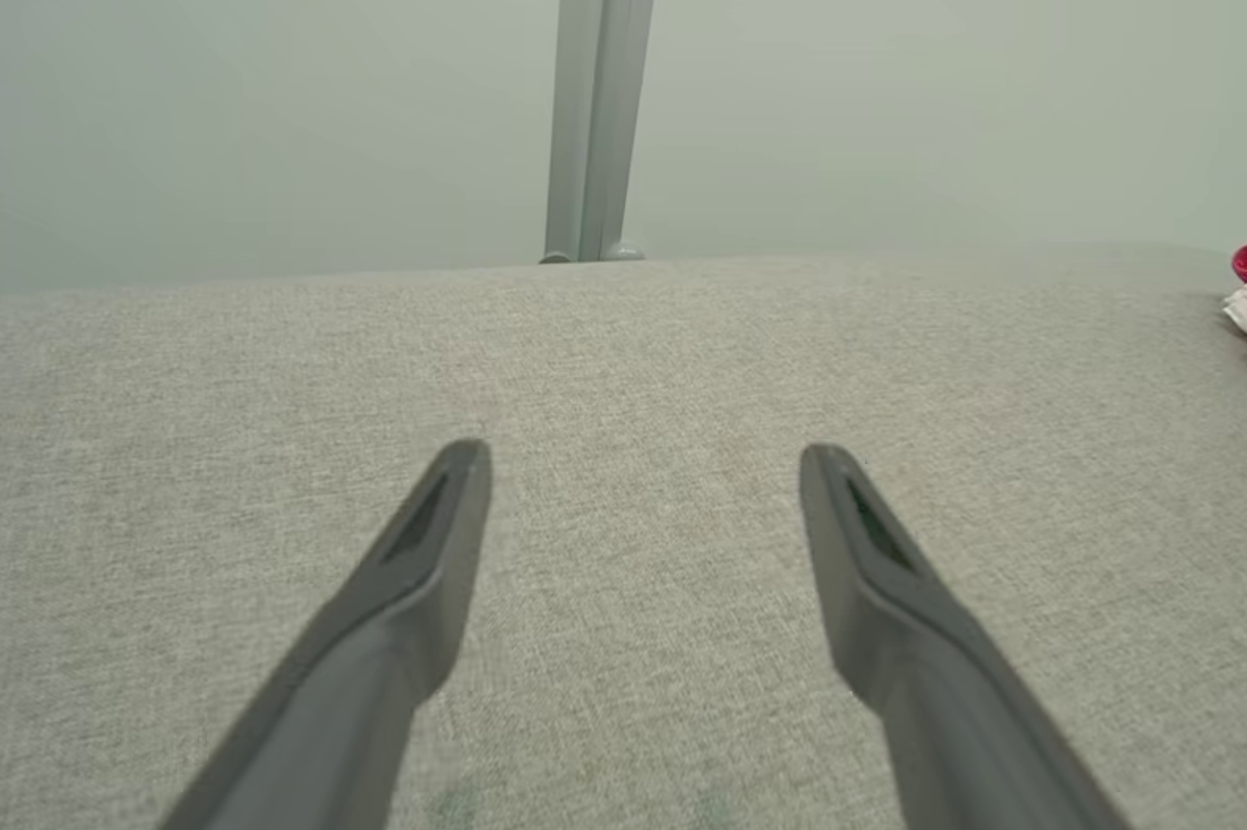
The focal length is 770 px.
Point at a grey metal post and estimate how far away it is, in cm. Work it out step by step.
Location: (599, 74)
Endpoints: (556, 69), (641, 76)
Size in the image = sqrt((641 - 556)**2 + (76 - 69)**2) = 85 px
Real size ~ 7.0 cm
Depth = focal length * real size / size in the image = 770 * 7.0 / 85 = 63.4 cm
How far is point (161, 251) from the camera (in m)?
0.563
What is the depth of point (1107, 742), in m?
0.166
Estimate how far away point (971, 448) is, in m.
0.251
